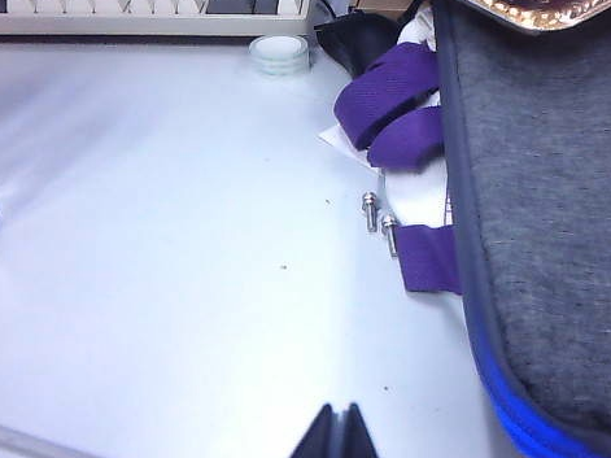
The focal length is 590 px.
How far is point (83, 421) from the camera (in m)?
0.231
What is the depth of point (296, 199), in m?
0.344
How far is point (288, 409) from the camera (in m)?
0.236
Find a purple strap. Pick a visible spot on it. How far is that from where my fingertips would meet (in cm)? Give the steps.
Where the fingertips would meet: at (338, 405), depth ≈ 9.6 cm
Purple strap: at (426, 248), depth ≈ 28.3 cm
Ahead = object depth − fingertip depth = 28.3 − 9.6 = 18.7 cm
Right of the fingertips ≈ 2.4 cm
Down from the fingertips ≈ -0.2 cm
Straight-line distance = √(ahead² + right² + down²) = √(18.7² + 2.4² + (-0.2)²) = 18.9 cm
